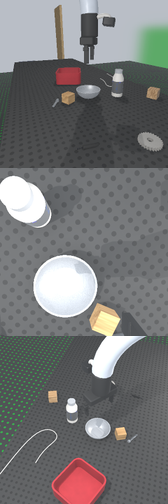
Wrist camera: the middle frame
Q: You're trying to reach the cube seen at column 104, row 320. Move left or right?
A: Right.
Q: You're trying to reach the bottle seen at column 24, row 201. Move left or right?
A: Left.
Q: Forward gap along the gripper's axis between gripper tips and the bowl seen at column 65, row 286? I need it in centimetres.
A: 14.2 centimetres.
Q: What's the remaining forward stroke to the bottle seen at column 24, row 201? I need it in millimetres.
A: 37 millimetres.
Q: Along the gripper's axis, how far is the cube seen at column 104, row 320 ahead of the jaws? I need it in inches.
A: 4.4 inches.
